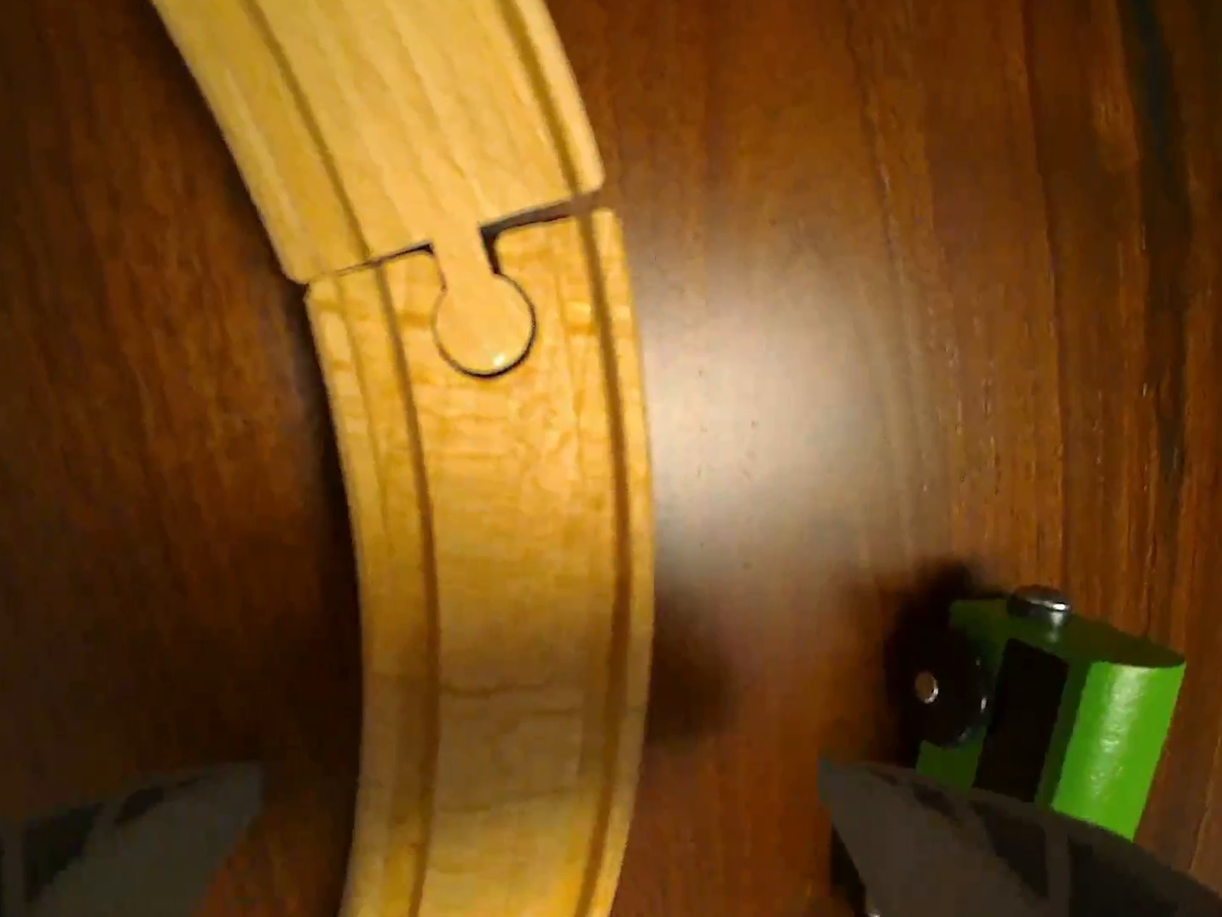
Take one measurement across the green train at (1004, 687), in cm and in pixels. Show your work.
Actual span ≈ 4.1 cm
Endpoints: (903, 656), (1166, 737)
Apparent span = √((1166 - 903)² + (737 - 656)²) = 275 px
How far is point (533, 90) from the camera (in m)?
0.096
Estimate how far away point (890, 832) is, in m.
0.096
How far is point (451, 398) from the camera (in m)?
0.101
